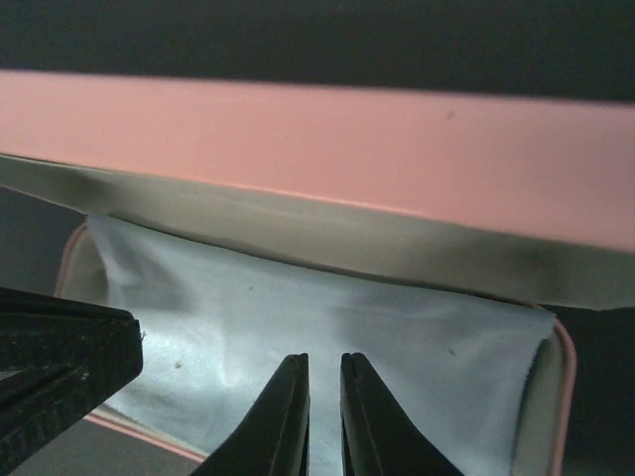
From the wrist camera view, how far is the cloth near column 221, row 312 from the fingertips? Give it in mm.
48 mm
